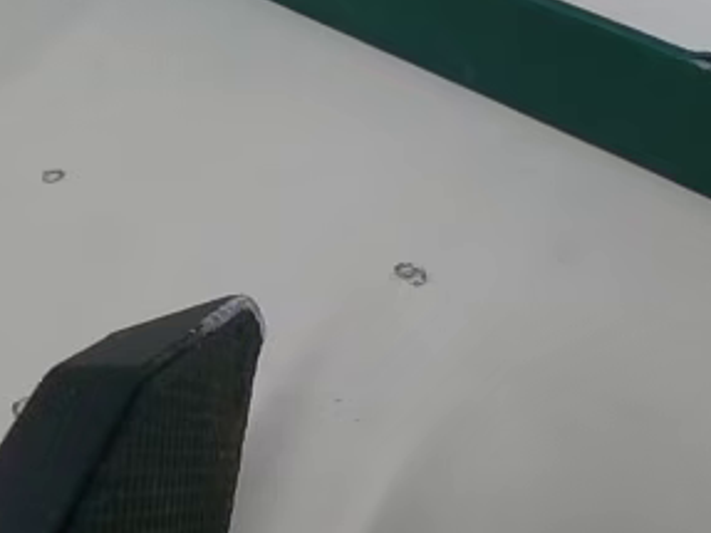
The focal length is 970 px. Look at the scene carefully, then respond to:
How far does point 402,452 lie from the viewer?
0.407ft

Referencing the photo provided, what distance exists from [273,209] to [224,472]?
6.8cm

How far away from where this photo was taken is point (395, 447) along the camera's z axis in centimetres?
12.5

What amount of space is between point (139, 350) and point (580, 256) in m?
0.078

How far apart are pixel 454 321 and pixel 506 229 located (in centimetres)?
2.0

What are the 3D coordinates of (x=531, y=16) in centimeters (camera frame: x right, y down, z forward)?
(2.8, -4.0, 15.5)

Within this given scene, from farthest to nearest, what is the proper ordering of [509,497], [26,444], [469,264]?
[469,264]
[509,497]
[26,444]

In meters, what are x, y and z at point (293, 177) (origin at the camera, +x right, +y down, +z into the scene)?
(-0.010, -0.015, 0.165)

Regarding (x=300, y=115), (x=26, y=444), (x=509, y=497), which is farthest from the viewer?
(x=300, y=115)

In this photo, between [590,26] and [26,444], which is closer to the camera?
[26,444]

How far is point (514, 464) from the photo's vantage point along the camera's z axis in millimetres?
121

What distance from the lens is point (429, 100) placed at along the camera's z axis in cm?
17.5

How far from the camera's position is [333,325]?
14.1 cm

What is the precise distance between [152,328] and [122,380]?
0.016 m

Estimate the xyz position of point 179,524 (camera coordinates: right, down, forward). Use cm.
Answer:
(-1.4, 2.2, 8.4)

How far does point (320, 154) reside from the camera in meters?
0.169

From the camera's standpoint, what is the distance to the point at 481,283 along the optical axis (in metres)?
0.143

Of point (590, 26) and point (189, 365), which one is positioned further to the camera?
point (590, 26)

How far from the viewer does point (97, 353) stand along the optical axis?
8.5 cm

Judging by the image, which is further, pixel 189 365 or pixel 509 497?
pixel 509 497

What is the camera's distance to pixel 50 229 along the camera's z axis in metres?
0.165

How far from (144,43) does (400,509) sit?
0.118 m
